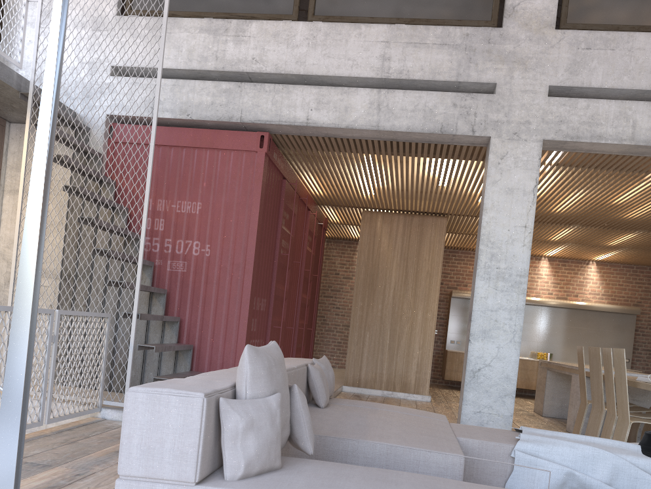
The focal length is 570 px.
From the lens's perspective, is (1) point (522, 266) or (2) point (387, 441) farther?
(1) point (522, 266)

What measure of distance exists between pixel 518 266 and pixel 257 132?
10.6 ft

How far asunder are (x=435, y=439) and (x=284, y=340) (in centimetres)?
516

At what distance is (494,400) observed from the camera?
580cm

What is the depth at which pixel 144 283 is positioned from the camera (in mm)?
6550

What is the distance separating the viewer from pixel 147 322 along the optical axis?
6463 mm

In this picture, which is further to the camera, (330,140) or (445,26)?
(330,140)

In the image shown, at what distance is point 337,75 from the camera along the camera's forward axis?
6579 millimetres

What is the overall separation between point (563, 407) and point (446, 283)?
5089 mm

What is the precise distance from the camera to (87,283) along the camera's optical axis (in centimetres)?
664

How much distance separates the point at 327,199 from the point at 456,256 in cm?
503

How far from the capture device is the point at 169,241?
6.70m

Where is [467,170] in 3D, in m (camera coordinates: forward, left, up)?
(7.54, -1.81, 0.93)

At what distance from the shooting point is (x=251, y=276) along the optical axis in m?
6.48

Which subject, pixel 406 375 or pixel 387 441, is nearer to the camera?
pixel 387 441

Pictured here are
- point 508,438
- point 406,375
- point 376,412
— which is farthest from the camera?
point 406,375

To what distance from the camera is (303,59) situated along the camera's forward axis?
21.9ft

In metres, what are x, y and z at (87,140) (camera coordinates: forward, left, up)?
(6.90, 2.74, 1.18)

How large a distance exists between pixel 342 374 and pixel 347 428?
879cm

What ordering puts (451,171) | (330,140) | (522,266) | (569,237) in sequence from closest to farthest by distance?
(522,266) < (330,140) < (451,171) < (569,237)

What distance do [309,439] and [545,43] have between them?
5.22 metres

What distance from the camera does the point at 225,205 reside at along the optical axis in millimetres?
6679

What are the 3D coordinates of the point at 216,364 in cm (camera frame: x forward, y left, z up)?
(640, 124, -135)
